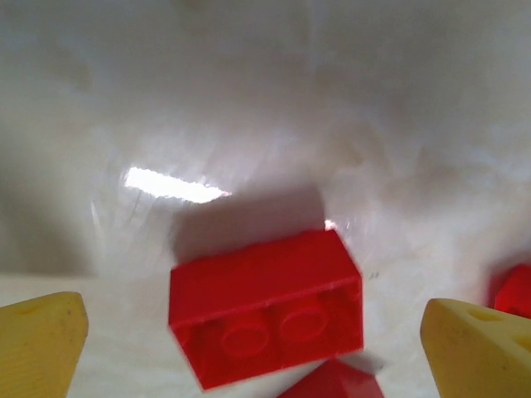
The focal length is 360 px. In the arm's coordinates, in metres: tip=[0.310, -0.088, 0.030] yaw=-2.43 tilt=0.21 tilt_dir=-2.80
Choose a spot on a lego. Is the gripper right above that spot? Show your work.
Lego: pixel (236, 327)
Spot straight below the gripper: (254, 313)
Gap right in the picture ≈ -0.006 m
Gap up in the picture ≈ 0.000 m
Picture right, in the arm's axes = (cos(yaw), sin(yaw)) = (cos(-2.43), sin(-2.43)) = (-0.757, -0.653)
Picture up, in the arm's axes = (-sin(yaw), cos(yaw)) = (0.653, -0.757)
Move = gap right × picture right + gap up × picture up = -0.006 × (-0.757, -0.653) + 0.000 × (0.653, -0.757) = (0.005, 0.004) m
Goal = tip + move = (0.310, -0.088) + (0.005, 0.004) = (0.315, -0.084) m
Distance to move = √(0.005² + 0.004²) = 0.006 m
Lined up (within 0.02 m)? 0.006 < 0.02, so yes
